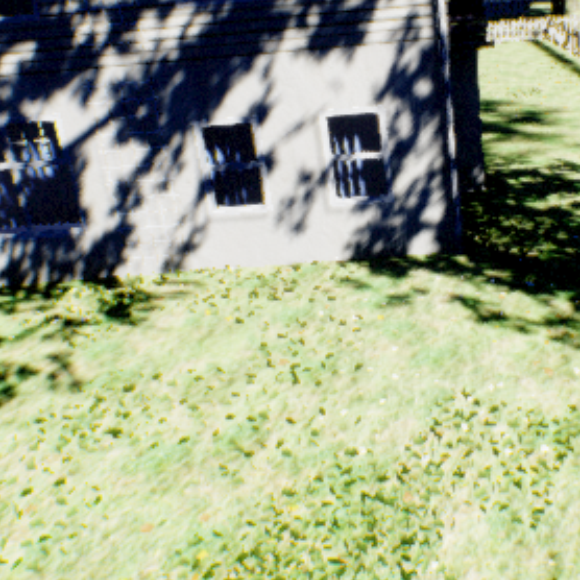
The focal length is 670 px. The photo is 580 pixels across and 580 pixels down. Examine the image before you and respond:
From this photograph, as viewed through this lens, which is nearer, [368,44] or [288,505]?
[288,505]

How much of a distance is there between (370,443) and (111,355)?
4.17m

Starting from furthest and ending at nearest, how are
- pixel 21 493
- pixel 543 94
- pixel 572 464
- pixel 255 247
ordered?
pixel 543 94
pixel 255 247
pixel 21 493
pixel 572 464

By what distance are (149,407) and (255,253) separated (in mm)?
3811

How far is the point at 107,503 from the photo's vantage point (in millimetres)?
7149

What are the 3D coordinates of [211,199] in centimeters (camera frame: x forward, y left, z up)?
(1127, 122, 155)

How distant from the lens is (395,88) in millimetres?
9847

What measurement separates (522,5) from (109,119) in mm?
53816

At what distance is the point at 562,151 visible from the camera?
15.1 m

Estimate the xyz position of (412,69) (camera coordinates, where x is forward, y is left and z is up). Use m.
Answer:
(9.66, -1.85, 3.36)

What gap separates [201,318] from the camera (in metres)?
10.3

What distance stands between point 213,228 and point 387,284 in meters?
3.15

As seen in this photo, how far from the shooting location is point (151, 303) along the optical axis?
36.2ft

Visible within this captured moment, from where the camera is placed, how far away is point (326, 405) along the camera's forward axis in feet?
25.6

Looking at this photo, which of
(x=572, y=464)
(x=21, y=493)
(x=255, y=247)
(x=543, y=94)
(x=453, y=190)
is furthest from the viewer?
(x=543, y=94)

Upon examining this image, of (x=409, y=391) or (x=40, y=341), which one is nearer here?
(x=409, y=391)

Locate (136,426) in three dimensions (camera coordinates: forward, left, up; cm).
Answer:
(812, 158, -140)

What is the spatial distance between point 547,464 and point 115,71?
27.4 feet

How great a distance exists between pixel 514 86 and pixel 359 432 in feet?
65.9

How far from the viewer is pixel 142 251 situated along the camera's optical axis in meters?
11.9

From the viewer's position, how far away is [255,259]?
11.6m

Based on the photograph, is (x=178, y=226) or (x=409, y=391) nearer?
(x=409, y=391)

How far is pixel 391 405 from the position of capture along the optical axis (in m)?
7.57
